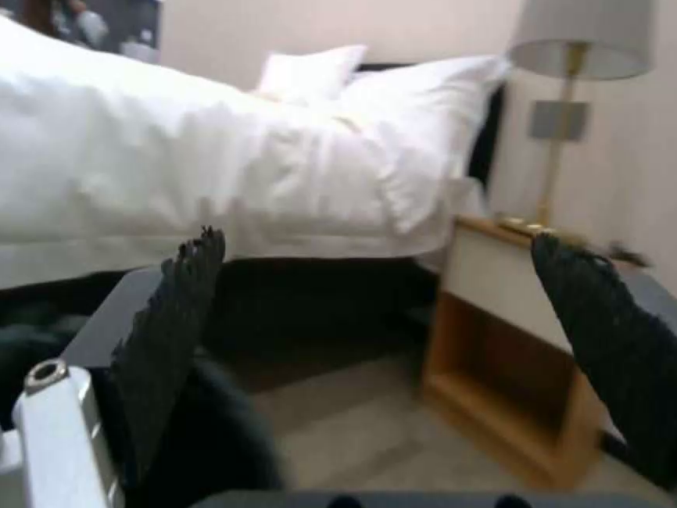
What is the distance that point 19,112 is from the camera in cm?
46.3

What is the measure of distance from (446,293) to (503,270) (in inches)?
7.44

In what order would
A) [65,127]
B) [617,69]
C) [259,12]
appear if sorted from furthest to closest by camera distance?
[259,12], [617,69], [65,127]

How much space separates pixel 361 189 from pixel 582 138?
79.1 cm

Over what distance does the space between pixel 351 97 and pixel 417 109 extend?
0.438 metres

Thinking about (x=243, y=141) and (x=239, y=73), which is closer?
(x=243, y=141)

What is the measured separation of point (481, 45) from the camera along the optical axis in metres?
1.411

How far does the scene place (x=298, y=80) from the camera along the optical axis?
186.1 centimetres

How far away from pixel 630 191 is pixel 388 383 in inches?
32.66

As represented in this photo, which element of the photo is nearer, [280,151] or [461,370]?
[280,151]

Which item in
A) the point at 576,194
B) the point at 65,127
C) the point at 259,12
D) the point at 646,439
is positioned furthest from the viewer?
the point at 259,12

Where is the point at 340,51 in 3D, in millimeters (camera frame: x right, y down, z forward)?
(10, -717, 1780)

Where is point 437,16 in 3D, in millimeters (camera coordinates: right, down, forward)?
(409, -737, 1542)

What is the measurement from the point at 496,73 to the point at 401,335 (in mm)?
814

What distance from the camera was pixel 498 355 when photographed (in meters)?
1.242

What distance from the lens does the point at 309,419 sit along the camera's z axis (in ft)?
3.211

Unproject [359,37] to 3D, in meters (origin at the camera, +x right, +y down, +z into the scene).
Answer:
(0.103, -0.802, 1.863)

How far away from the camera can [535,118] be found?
4.165 ft

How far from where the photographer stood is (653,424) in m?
0.079

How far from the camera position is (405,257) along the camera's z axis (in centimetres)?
109.9

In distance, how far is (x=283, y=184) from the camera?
0.731 meters

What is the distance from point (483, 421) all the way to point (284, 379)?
1.813 feet

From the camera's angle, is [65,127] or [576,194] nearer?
[65,127]
